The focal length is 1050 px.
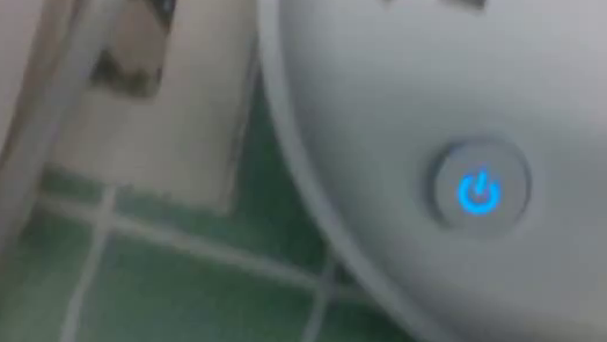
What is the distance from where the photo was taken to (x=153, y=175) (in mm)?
209

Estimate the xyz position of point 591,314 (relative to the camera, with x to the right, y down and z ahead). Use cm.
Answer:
(4.6, 2.3, 16.5)

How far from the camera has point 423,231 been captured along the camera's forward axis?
171 mm

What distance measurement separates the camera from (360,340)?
0.205 metres

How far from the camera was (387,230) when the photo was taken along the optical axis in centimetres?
17.3

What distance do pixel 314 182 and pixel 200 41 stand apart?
0.043 metres

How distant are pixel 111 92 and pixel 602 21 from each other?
9.7 centimetres

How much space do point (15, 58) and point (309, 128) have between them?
0.160ft

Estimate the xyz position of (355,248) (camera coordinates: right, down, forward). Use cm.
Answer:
(0.9, 1.3, 17.7)

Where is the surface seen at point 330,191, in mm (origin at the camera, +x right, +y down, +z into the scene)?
(5, 4, 177)

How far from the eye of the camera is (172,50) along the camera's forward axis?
0.675 feet

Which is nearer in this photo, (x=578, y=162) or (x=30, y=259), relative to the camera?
(x=578, y=162)

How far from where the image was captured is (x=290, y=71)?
17.7cm

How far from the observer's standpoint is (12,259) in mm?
223

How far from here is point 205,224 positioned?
0.212 metres

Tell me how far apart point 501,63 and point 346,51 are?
0.025 m

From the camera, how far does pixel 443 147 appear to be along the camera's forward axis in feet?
0.551

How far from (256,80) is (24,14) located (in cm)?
4.5

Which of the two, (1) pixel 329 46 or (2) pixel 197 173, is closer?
(1) pixel 329 46

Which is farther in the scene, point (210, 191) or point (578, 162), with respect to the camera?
point (210, 191)

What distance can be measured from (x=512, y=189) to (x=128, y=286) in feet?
0.290
